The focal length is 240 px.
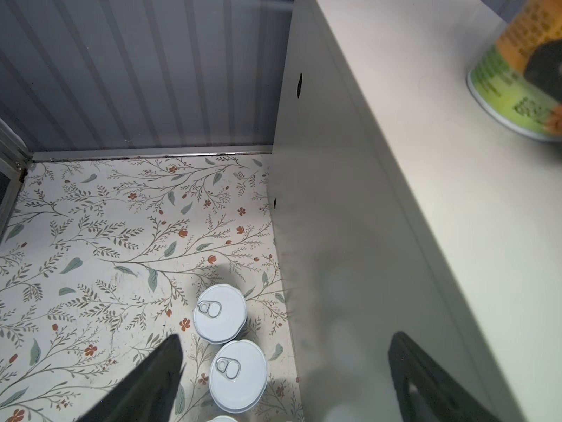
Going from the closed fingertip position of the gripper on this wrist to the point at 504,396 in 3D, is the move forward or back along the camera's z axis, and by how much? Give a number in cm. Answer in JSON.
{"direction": "back", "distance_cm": 1.9}

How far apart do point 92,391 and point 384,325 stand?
1.327 feet

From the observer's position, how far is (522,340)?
0.268ft

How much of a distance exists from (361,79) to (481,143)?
7.8cm

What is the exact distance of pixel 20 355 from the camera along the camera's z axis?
333mm

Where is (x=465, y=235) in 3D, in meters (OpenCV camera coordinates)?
(0.080, 0.010, 0.100)

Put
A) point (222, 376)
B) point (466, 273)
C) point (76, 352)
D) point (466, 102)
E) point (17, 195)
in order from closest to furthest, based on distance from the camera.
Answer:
point (466, 273)
point (466, 102)
point (222, 376)
point (76, 352)
point (17, 195)

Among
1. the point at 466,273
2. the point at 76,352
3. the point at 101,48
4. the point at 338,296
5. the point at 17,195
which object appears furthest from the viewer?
the point at 17,195

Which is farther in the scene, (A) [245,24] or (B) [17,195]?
(B) [17,195]

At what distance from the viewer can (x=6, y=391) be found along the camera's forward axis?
1.031ft

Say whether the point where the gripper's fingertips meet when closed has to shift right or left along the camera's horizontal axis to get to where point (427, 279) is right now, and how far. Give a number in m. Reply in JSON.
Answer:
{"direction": "right", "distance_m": 0.063}

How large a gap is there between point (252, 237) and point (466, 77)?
1.243ft

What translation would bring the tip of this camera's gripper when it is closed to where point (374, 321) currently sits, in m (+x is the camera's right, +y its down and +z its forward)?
(0.057, 0.012, 0.050)

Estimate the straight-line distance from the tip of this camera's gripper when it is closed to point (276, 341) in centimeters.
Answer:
32.5

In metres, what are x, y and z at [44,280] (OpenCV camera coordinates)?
(-0.373, 0.102, 0.381)

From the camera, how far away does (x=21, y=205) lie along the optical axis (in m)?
0.432

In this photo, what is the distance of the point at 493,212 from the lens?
0.359 feet

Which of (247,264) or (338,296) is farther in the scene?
(247,264)

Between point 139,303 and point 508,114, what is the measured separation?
18.89 inches

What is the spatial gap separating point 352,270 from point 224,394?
246mm

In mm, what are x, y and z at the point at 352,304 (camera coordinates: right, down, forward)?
(53, 64, 173)

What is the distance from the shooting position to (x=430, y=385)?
68 millimetres

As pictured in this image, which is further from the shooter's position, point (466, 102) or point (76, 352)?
point (76, 352)

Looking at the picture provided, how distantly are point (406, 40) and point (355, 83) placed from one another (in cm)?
8.0

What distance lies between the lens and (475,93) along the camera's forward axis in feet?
0.510

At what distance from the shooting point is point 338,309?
0.643 ft

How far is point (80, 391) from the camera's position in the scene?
324 mm
